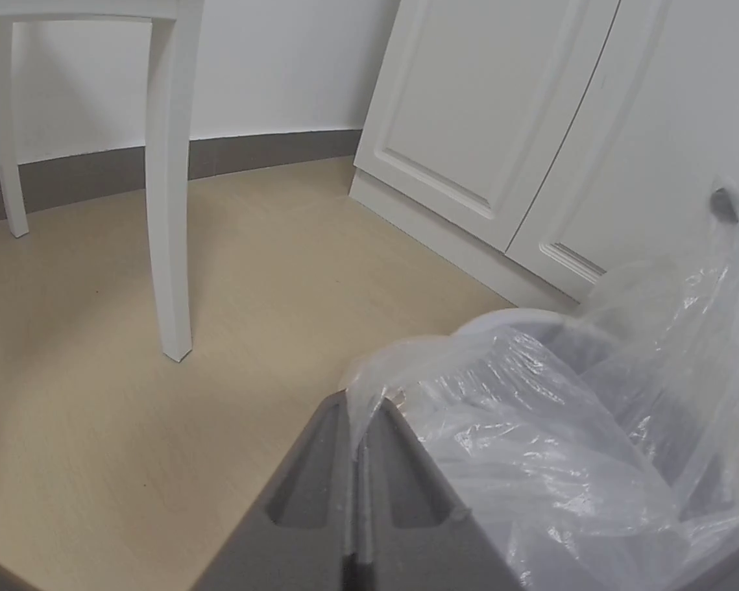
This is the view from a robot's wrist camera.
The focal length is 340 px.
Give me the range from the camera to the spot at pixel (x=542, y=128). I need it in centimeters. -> From the lens, the spot at pixel (x=542, y=128) is about 48.1 centimeters away.
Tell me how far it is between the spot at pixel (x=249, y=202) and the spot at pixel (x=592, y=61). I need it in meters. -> Measured in 3D, the distance from the spot at pixel (x=249, y=202) to the spot at pixel (x=592, y=61) is 0.691 meters.
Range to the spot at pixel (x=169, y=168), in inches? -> Relative to the camera, the spot at pixel (x=169, y=168) sits at a depth of 8.6 inches.
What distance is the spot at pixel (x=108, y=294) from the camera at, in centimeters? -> The camera sees the spot at pixel (x=108, y=294) at a depth of 38.6 centimeters.
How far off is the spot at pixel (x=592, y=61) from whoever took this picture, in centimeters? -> The spot at pixel (x=592, y=61) lies at roughly 38.3 centimeters from the camera.
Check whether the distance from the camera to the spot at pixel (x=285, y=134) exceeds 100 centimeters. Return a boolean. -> false
